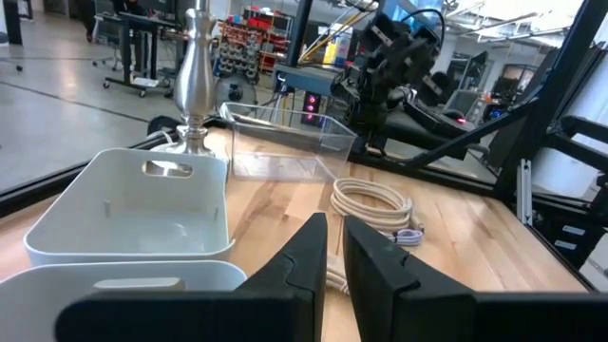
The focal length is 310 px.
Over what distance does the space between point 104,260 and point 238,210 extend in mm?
272

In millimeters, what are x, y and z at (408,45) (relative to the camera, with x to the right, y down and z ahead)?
(178, -226, 531)

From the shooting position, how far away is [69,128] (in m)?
2.50

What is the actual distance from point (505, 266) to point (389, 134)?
506mm

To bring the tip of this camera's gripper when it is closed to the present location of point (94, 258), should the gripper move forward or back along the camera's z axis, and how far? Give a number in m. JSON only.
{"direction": "forward", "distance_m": 0.101}

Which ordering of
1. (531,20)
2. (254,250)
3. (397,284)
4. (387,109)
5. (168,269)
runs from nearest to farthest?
(397,284) → (168,269) → (254,250) → (387,109) → (531,20)

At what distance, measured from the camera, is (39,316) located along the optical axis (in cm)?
19.4

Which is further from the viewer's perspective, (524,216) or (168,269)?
(524,216)

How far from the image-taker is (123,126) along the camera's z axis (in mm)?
2735

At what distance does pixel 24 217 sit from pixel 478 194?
0.90m

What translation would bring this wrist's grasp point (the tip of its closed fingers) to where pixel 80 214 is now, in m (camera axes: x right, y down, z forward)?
(-0.233, 0.019, 0.190)

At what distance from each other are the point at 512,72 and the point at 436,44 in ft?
13.21

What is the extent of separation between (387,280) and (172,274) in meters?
0.20

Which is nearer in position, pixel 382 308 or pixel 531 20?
pixel 382 308

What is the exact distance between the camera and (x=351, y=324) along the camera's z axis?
12.06 inches

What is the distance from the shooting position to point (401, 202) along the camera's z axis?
0.61m

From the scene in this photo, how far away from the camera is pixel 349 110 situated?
2.347 ft

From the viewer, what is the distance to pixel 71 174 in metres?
0.45

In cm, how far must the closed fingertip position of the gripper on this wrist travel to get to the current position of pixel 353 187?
52.7

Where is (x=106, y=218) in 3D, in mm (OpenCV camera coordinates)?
(-245, 53, 374)

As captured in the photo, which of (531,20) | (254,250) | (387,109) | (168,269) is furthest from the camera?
(531,20)

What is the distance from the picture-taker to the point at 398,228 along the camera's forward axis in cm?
53.5

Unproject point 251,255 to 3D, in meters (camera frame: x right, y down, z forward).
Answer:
(-0.069, 0.100, 0.385)

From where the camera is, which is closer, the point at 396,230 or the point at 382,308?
the point at 382,308

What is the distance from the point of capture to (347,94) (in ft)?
2.34

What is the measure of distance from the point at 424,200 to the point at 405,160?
15.4 cm

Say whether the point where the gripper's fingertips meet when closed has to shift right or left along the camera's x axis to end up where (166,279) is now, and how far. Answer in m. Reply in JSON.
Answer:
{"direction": "left", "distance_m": 0.109}
